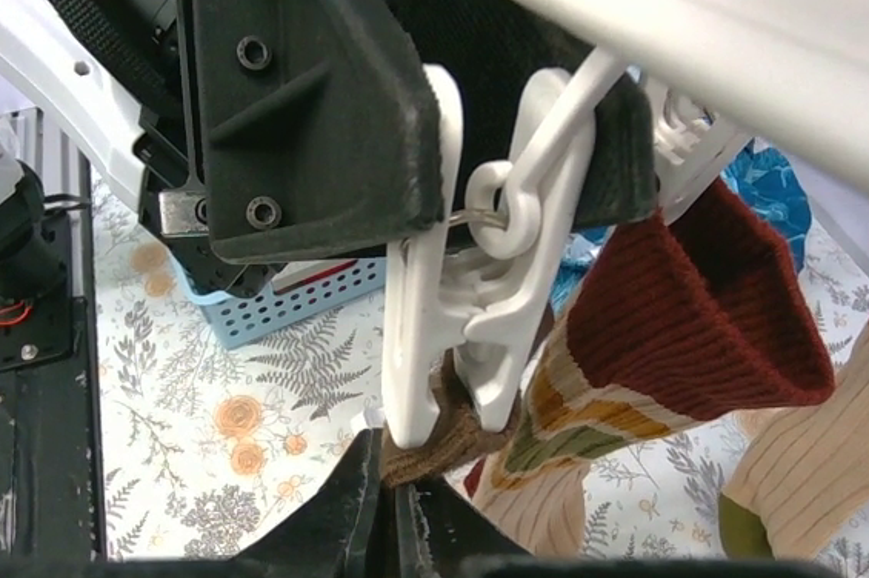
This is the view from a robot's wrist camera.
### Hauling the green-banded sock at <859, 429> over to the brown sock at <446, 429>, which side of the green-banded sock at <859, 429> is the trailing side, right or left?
right

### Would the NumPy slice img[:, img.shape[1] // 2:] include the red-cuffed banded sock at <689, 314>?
yes

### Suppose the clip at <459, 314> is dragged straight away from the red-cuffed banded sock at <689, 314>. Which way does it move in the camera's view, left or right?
left

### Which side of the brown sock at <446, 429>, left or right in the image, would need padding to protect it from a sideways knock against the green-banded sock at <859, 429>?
right

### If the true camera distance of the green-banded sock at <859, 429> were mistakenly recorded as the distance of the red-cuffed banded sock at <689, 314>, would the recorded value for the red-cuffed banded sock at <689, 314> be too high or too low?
too high

